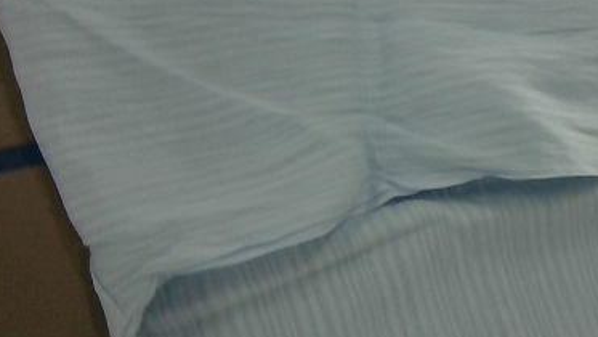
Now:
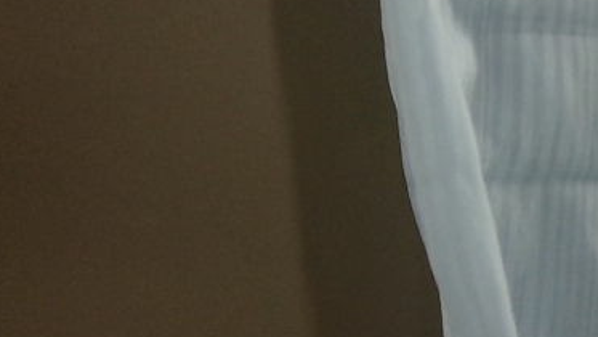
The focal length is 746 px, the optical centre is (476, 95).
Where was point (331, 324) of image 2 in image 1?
out of view
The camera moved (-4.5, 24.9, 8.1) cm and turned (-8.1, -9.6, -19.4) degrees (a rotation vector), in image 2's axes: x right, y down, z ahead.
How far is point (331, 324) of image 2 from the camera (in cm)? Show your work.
Same point in image 1: out of view, so can't triangulate
Depth ~ 19.2 cm
